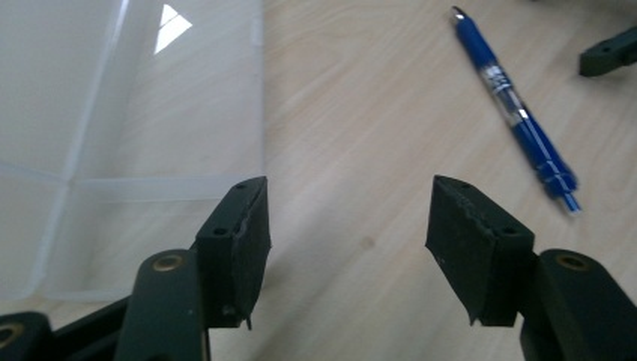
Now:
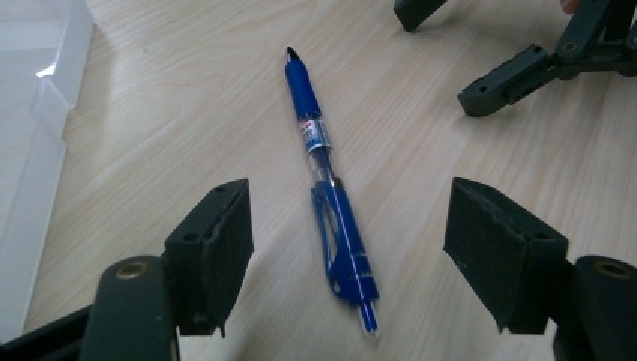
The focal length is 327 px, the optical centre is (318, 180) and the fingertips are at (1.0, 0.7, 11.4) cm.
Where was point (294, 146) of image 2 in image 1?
[435, 95]
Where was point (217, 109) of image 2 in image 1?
[370, 58]
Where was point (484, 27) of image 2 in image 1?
[602, 2]
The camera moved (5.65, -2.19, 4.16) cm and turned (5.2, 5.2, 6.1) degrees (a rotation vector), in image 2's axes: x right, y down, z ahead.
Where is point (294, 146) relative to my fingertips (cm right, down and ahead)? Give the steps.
Match in image 1: (435, 95)
Lens distortion: small
Corrected for the turn = (435, 95) rotated by (-5.2, -5.2, -6.1) degrees = (393, 118)
Disparity in x = 393 - 294 = 99 px
Pixels from centre = 393 - 318 = 75 px
Depth = (focal length * move right - pixels from centre * move ahead) / disparity = (327 * 5.65 - 75 * 4.16) / 99 = (1847.55 - 312) / 99 = 1535.55 / 99 = 15.5 cm
Right of the camera = (x - centre x) * depth / focal length = (294 - 318) * 15.5 / 327 = -1.1 cm
Down from the camera = (y - centre y) * depth / focal length = (146 - 180) * 15.5 / 327 = -1.6 cm
From the fingertips = (right, down, depth) - fingertips = (-1.1, -1.6, 15.5) - (1.0, 0.7, 11.4) = (-2.1, -2.3, 4.1) cm
If I closed now, would that point be between the fingertips? no
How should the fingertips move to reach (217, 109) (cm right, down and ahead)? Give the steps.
Match in image 1: (370, 58)
Lens distortion: small
Corrected for the turn = (370, 58) rotated by (-5.2, -5.2, -6.1) degrees = (328, 89)
Disparity in x = 328 - 217 = 111 px
Pixels from centre = 328 - 318 = 10 px
Depth = (focal length * move right - pixels from centre * move ahead) / disparity = (327 * 5.65 - 10 * 4.16) / 111 = (1847.55 - 41.6) / 111 = 1805.95 / 111 = 16.3 cm
Right of the camera = (x - centre x) * depth / focal length = (217 - 318) * 16.3 / 327 = -5.0 cm
Down from the camera = (y - centre y) * depth / focal length = (109 - 180) * 16.3 / 327 = -3.5 cm
From the fingertips = (right, down, depth) - fingertips = (-5.0, -3.5, 16.3) - (1.0, 0.7, 11.4) = (-6.0, -4.2, 4.9) cm
If I closed now, would that point be between the fingertips? no
